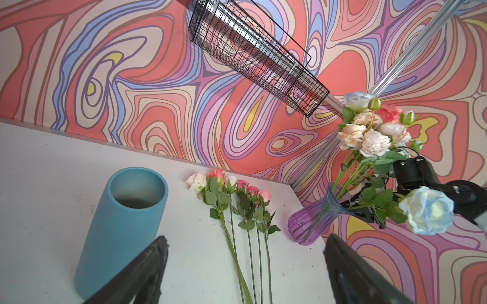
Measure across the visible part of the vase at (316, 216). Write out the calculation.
True size: about 20.1 cm
Edges: (291, 236), (338, 200)
Size in pixels = sqrt((338 - 291)^2 + (236 - 200)^2) = 59 px
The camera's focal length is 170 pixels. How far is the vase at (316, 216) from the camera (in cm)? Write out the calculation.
Distance from the camera = focal length * true size / size in pixels = 170 * 20.1 / 59 = 57.9 cm
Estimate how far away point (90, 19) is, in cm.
38.4
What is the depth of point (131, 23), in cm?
41.0
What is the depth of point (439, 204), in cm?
34.3
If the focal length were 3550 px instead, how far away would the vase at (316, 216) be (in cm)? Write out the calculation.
Distance from the camera = focal length * true size / size in pixels = 3550 * 20.1 / 59 = 1209.4 cm
